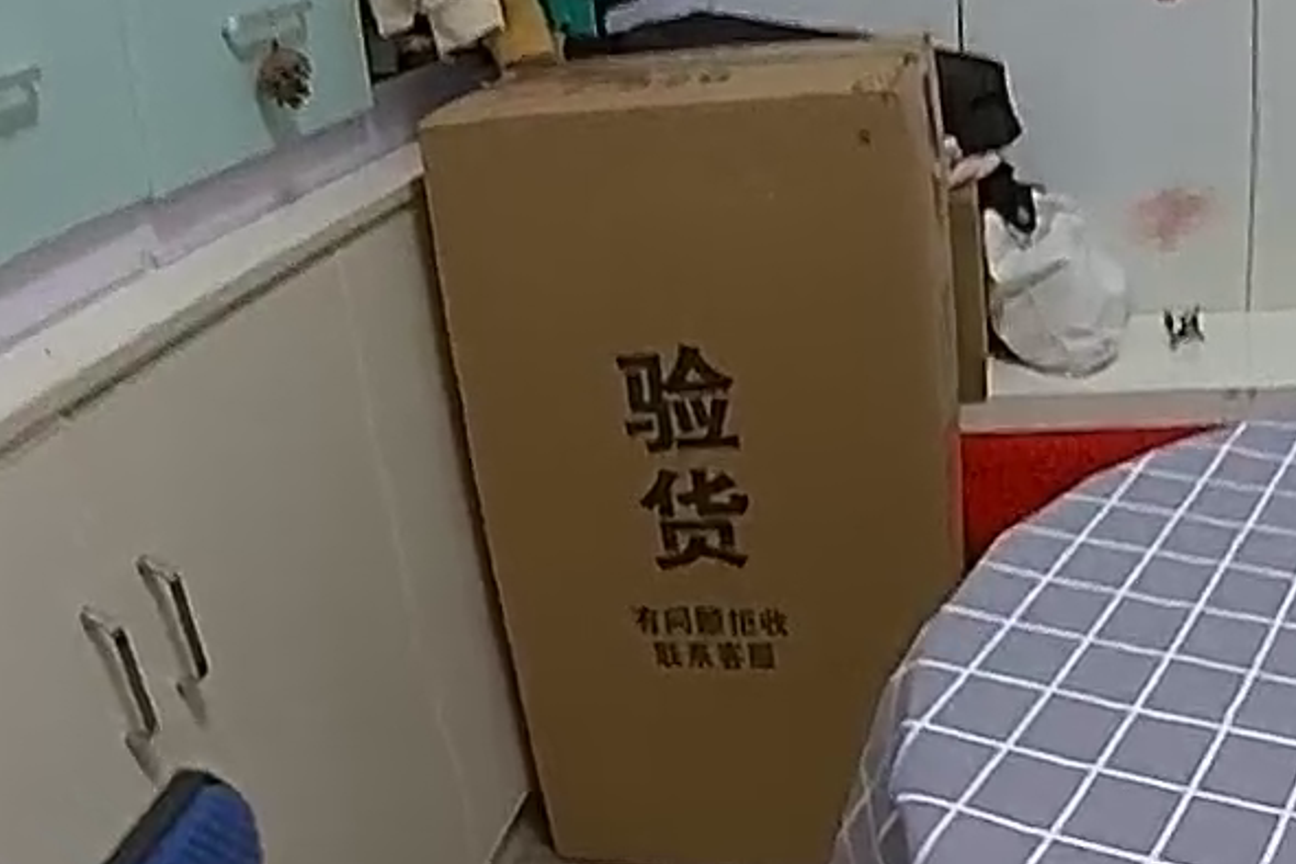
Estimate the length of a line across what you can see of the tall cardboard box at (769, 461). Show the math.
Real span ≈ 45.4 cm
Endpoints: (478, 492), (953, 442)
Span in pixels = sqrt((953 - 478)^2 + (492 - 442)^2) = 478 px
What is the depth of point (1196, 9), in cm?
168.2
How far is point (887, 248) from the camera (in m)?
1.138
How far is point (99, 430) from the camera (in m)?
0.765
